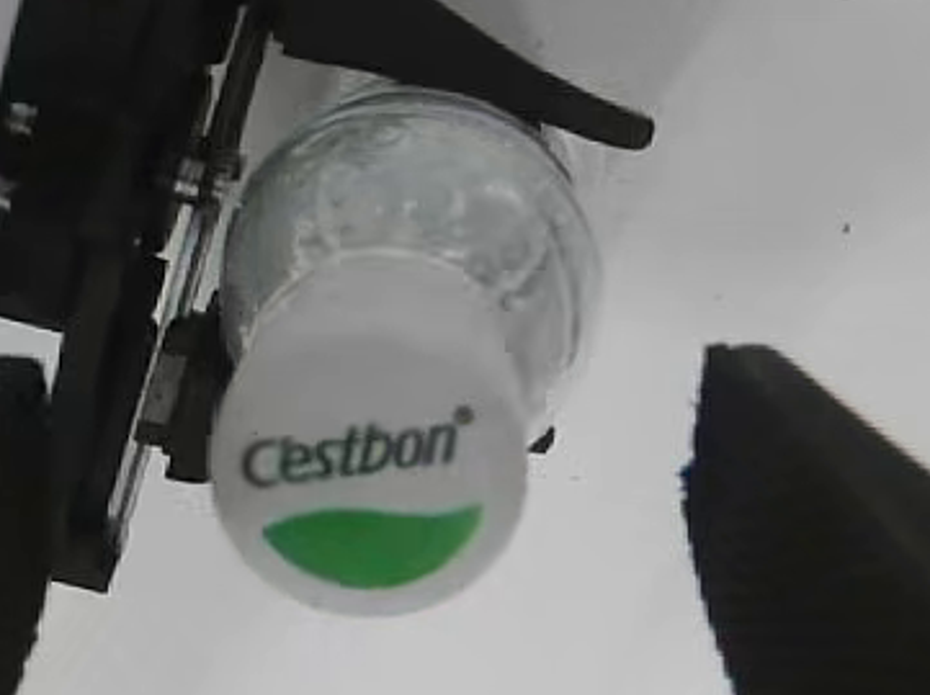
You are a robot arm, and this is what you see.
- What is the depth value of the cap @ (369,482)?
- 121 mm
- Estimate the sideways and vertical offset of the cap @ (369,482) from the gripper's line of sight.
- 1 mm left and 3 mm down
